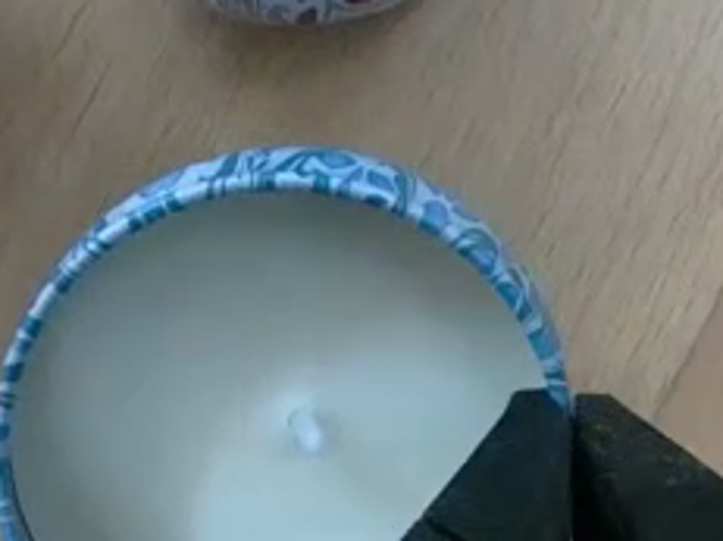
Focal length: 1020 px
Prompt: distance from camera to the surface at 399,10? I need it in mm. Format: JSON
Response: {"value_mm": 147}

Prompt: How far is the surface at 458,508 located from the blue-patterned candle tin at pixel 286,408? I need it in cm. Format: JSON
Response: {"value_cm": 4}

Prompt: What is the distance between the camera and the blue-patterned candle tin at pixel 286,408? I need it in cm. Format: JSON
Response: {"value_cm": 12}

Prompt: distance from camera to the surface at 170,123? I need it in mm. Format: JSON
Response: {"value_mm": 147}

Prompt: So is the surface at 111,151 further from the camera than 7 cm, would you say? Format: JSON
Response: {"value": true}

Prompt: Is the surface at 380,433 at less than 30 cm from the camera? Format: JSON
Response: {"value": true}

